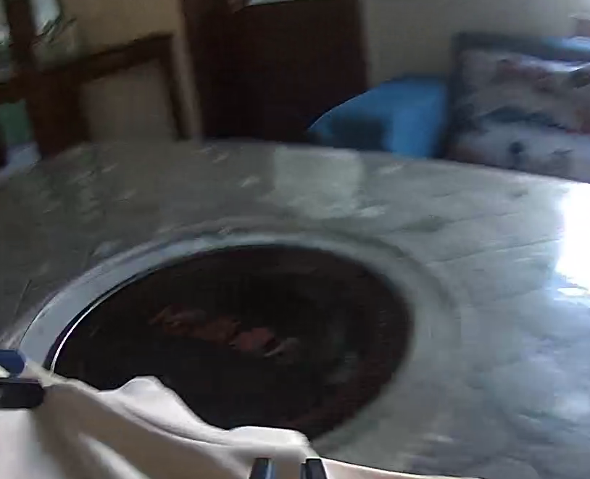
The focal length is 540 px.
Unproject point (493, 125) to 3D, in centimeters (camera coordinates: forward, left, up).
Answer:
(155.2, -60.1, 36.9)

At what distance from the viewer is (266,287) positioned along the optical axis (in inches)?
14.52

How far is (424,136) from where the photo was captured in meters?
1.466

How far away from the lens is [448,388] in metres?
0.256

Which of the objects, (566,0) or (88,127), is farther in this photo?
(88,127)

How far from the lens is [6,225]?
0.570 m

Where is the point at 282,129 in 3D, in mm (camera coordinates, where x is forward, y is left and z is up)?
(2533, 59, 527)

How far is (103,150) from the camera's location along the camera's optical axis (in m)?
0.805

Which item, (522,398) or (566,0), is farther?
(566,0)

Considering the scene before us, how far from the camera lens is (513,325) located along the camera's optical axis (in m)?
0.298

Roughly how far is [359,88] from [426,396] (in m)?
2.060

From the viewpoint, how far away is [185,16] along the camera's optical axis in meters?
2.335

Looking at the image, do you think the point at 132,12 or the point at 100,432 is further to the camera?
the point at 132,12

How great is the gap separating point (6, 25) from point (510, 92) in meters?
3.055

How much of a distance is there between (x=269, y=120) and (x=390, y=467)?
7.986 feet

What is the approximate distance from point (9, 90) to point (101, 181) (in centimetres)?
189.9

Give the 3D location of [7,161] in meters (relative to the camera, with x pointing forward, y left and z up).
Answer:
(3.774, 2.218, 0.694)

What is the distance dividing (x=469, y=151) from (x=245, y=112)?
1349 mm

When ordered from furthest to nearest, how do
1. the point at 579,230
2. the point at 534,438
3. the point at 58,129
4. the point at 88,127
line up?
the point at 88,127, the point at 58,129, the point at 579,230, the point at 534,438

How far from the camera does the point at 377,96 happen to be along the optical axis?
1.507 metres

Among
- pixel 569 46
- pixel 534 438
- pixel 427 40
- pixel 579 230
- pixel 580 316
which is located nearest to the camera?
pixel 534 438

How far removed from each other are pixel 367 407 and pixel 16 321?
273 mm

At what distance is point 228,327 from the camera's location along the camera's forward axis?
1.079ft
